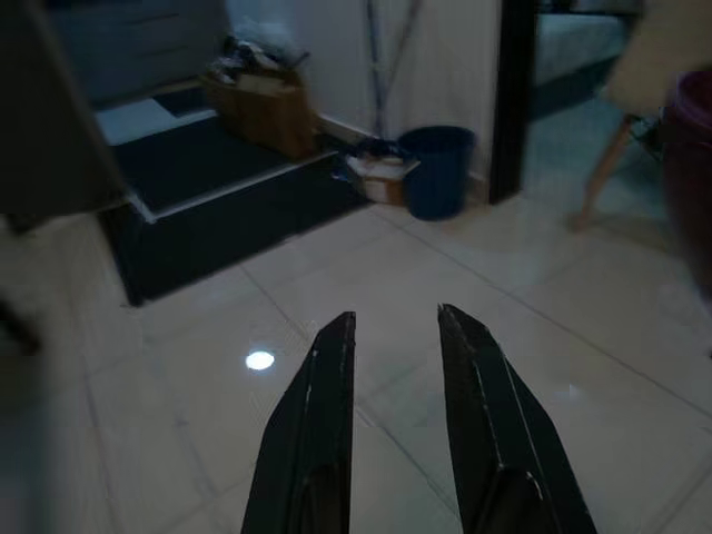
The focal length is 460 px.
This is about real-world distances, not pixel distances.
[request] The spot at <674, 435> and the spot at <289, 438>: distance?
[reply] Close to 108.6 cm.
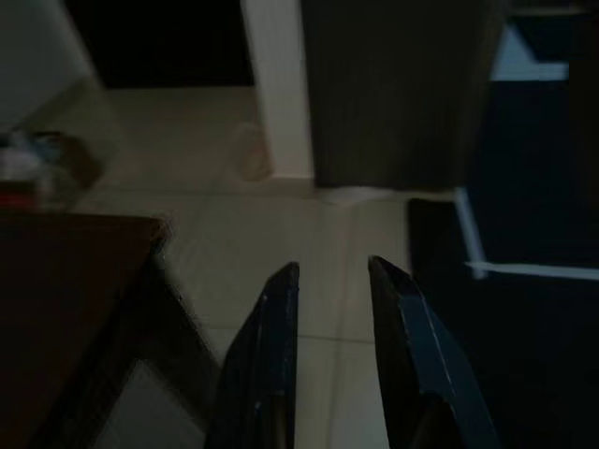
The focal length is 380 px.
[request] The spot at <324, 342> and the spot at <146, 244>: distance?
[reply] Close to 66.7 cm.
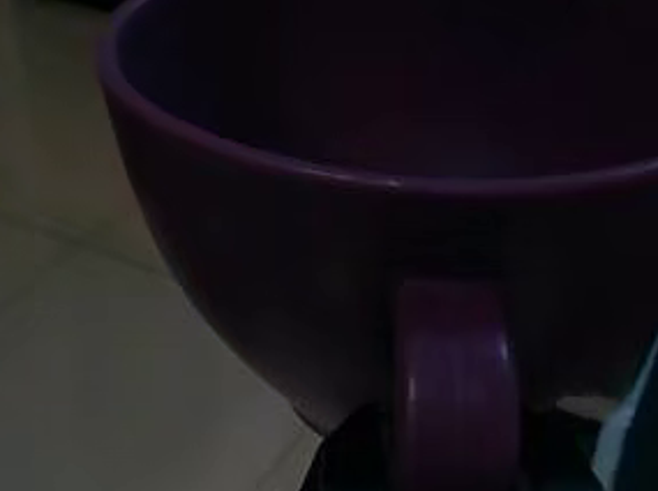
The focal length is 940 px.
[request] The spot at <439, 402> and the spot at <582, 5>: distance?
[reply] Close to 9.3 cm.
